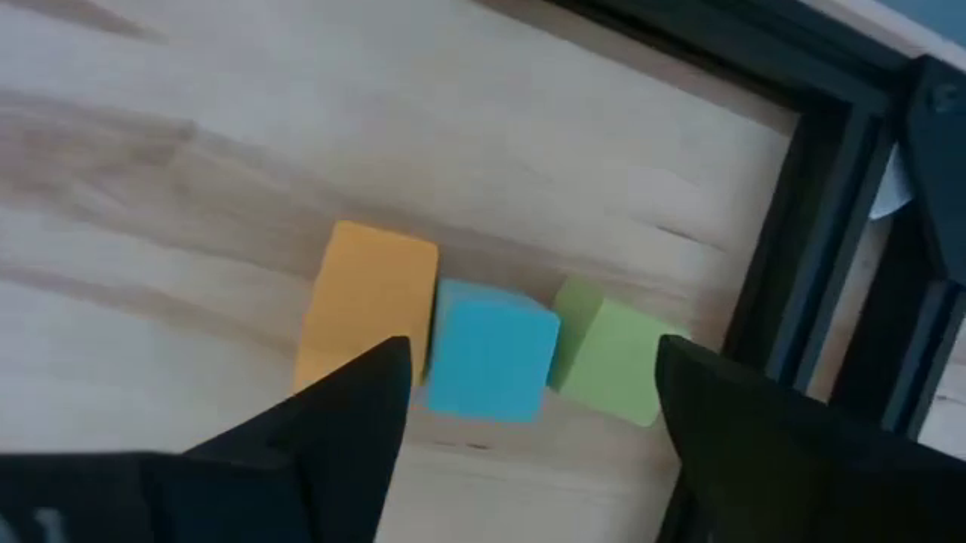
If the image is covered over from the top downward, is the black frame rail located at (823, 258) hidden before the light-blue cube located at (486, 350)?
yes

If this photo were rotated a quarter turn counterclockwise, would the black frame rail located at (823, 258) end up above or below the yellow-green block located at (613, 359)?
above

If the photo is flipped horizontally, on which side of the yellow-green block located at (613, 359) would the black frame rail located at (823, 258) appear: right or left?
left

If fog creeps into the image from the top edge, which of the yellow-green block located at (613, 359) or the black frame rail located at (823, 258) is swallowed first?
the black frame rail

